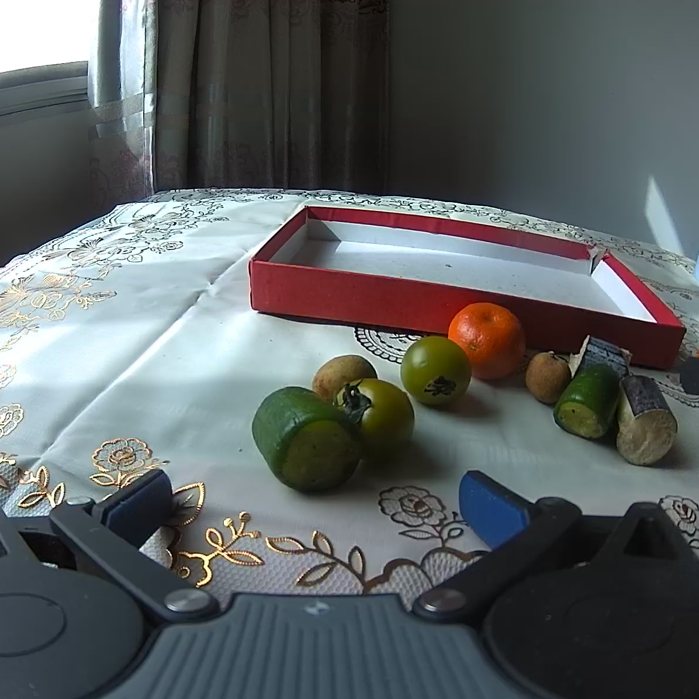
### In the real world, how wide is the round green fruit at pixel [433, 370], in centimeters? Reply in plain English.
The round green fruit at pixel [433, 370] is roughly 3.3 cm across.

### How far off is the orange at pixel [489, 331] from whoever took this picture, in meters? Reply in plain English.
The orange at pixel [489, 331] has a depth from the camera of 0.217 m.

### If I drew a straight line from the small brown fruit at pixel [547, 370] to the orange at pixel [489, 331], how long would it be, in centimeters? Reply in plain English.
The real-world distance between the small brown fruit at pixel [547, 370] and the orange at pixel [489, 331] is approximately 3.8 cm.

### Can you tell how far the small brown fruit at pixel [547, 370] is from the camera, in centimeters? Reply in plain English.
The small brown fruit at pixel [547, 370] is at a depth of 20.3 cm.

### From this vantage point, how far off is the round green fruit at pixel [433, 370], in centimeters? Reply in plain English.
The camera sees the round green fruit at pixel [433, 370] at a depth of 19.5 cm.

